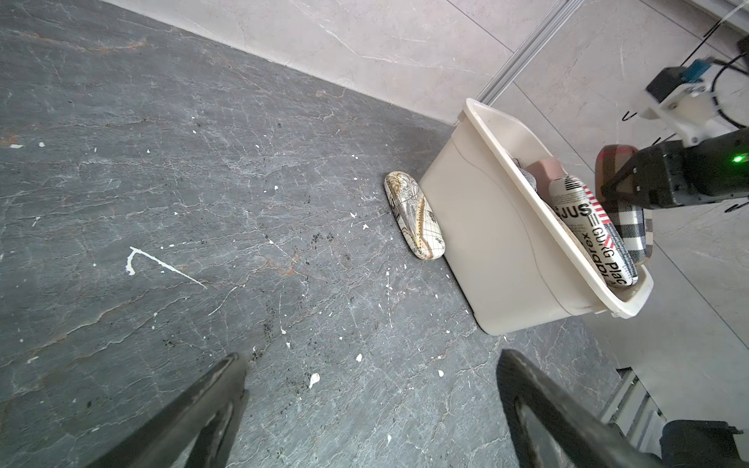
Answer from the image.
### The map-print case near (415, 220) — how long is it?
About 15.5 cm

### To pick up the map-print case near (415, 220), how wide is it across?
About 6.1 cm

